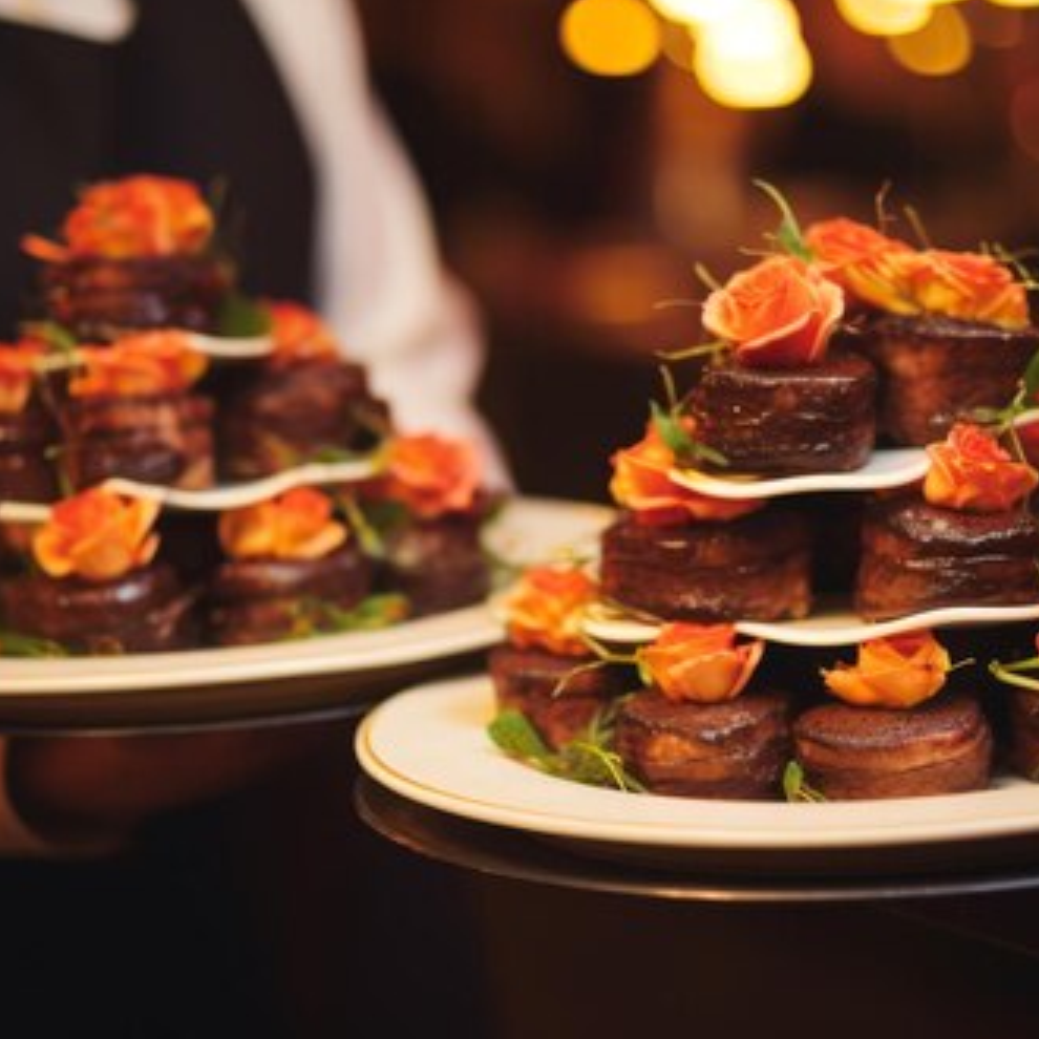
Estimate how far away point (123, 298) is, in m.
1.241
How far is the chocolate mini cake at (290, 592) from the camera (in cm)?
119.8
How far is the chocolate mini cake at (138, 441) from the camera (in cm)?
119.3
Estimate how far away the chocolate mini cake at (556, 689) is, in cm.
106.5
